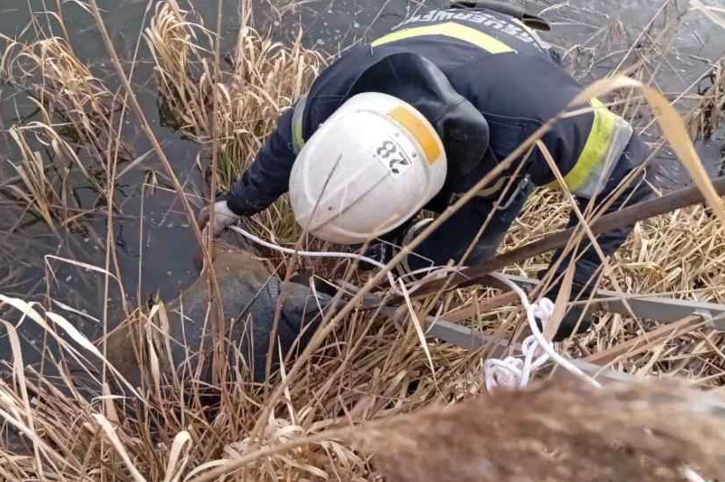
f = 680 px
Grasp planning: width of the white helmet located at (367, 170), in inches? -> About 8.5 in.
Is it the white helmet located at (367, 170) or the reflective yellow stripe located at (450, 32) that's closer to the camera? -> The white helmet.
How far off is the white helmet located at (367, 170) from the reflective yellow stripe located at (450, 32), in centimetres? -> About 47.8 cm.
